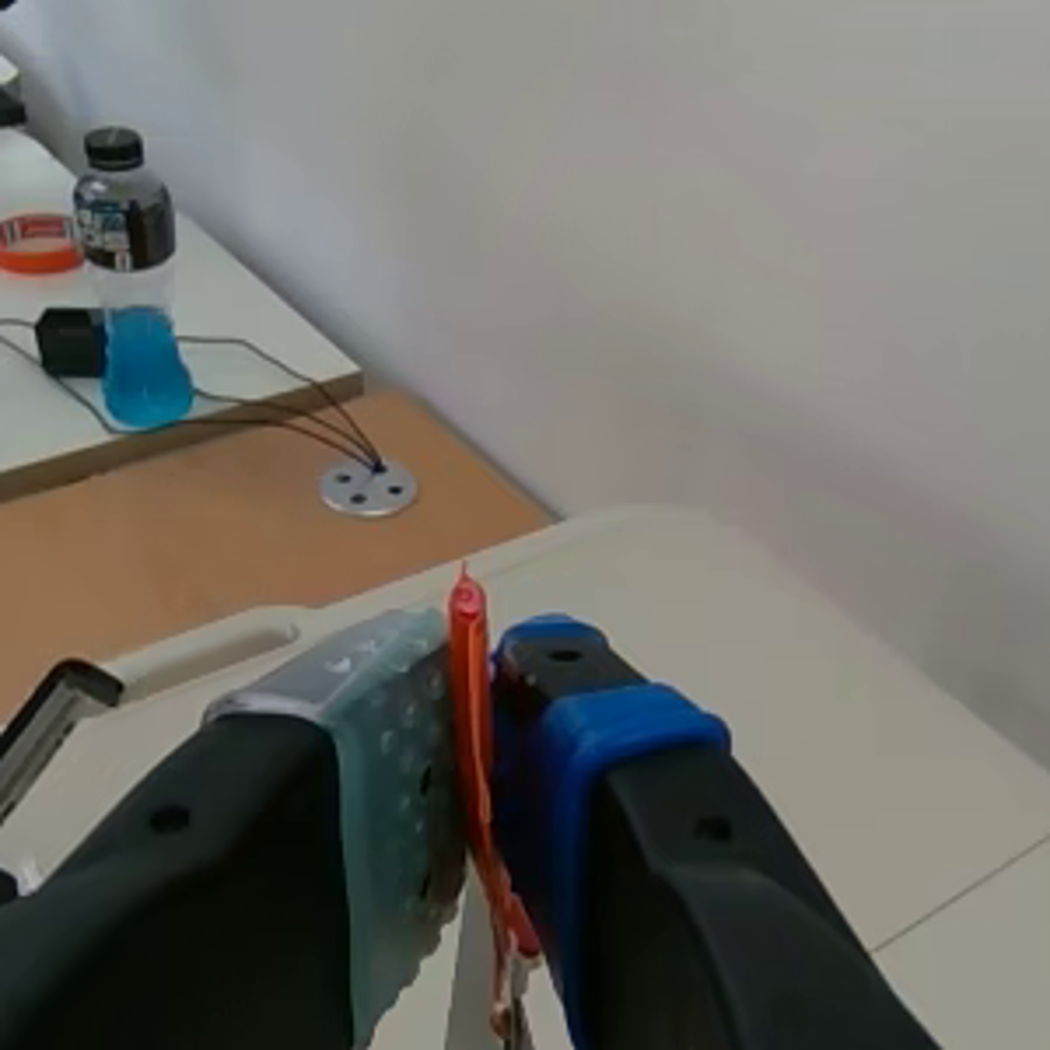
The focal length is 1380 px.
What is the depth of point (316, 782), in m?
0.099
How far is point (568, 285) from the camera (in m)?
0.945
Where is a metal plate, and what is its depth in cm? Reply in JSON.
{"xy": [358, 488], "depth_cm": 106.8}
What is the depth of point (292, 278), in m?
1.280
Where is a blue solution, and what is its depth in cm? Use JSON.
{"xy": [148, 383], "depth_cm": 108.5}
